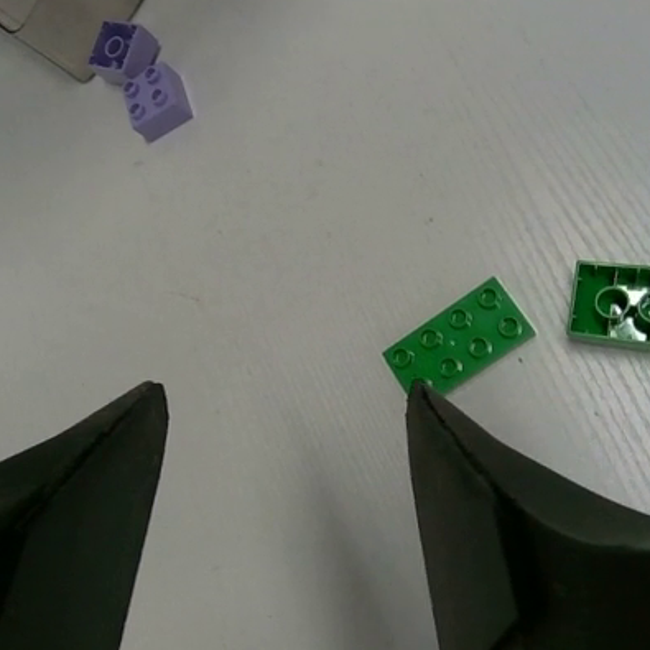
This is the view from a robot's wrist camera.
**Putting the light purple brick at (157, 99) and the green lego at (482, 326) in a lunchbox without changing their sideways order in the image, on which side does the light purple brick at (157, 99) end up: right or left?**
Left.

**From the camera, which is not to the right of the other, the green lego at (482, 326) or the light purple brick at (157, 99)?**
The light purple brick.

